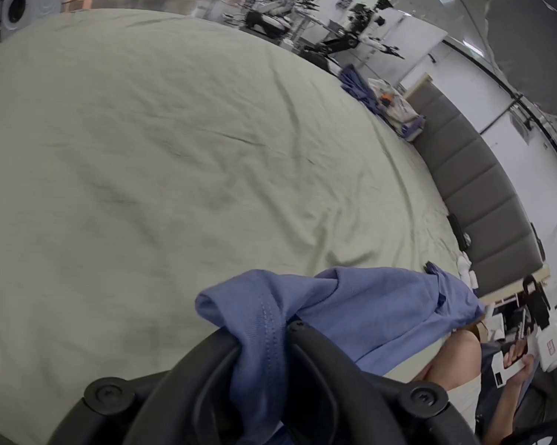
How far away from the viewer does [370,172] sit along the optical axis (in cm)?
44.2

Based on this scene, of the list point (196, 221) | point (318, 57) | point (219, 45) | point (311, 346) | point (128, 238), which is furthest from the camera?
point (318, 57)

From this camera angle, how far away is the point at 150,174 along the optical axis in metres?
0.180

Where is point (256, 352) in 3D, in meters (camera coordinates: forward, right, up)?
(0.083, -0.009, -0.058)

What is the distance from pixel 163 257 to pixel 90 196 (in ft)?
0.304

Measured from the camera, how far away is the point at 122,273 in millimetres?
130

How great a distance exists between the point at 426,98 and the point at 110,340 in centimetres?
143.7

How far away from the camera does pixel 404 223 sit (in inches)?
16.51

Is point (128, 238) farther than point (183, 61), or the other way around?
point (183, 61)

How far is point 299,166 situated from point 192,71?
0.902 ft

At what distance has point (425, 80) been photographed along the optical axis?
84.6cm

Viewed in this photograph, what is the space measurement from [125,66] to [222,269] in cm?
38.3

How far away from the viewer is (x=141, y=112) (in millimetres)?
207

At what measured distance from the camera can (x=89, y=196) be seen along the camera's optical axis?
5.39 inches

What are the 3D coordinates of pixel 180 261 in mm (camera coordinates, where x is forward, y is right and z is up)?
(160, -81, -33)

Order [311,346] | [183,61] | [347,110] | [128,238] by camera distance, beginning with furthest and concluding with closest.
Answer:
[347,110] > [183,61] > [128,238] > [311,346]

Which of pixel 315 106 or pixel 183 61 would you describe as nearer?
pixel 183 61

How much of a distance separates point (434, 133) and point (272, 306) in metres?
1.201

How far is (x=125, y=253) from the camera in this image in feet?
0.454

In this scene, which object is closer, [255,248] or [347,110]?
[255,248]

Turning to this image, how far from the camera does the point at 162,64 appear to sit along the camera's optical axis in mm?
277

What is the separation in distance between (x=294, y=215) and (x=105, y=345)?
0.754 ft

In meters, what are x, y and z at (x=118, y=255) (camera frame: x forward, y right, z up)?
(0.134, -0.127, -0.026)
